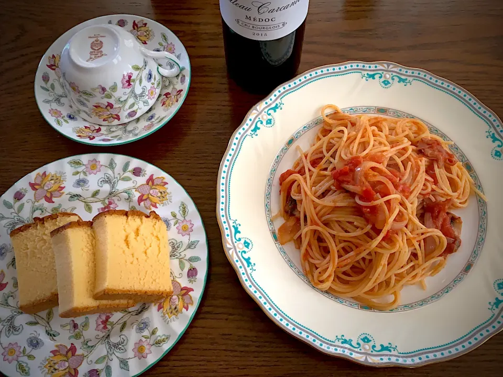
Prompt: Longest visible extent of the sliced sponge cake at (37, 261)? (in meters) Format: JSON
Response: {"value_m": 0.080}

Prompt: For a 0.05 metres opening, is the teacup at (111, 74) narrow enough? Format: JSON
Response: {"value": false}

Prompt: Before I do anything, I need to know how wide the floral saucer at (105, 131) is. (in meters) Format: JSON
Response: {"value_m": 0.147}

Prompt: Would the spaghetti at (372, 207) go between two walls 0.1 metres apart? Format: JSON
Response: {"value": false}

